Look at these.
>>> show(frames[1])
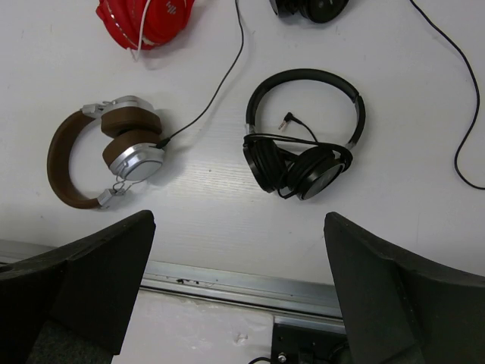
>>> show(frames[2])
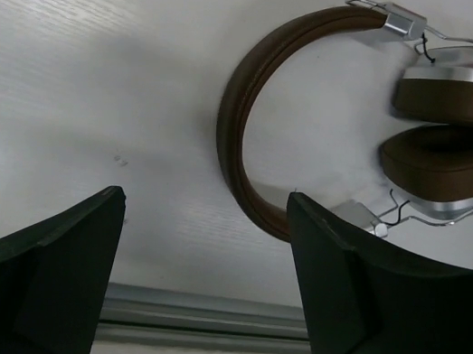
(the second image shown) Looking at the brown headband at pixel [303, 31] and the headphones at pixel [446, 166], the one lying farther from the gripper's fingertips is the headphones.
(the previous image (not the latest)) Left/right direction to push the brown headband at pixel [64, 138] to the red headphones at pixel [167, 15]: right.
